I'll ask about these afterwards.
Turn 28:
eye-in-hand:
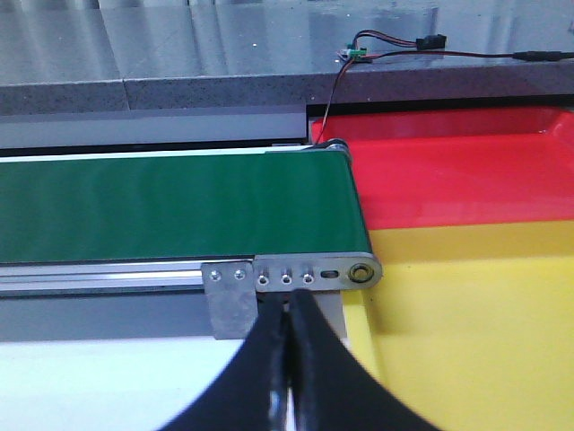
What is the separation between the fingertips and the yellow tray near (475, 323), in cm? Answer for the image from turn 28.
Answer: 24
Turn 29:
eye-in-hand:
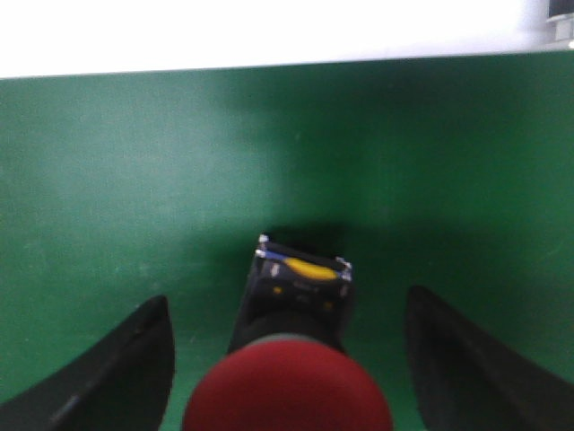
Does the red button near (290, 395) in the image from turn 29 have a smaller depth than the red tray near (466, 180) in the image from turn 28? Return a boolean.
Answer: True
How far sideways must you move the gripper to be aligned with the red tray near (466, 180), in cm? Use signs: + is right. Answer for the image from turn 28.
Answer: +20
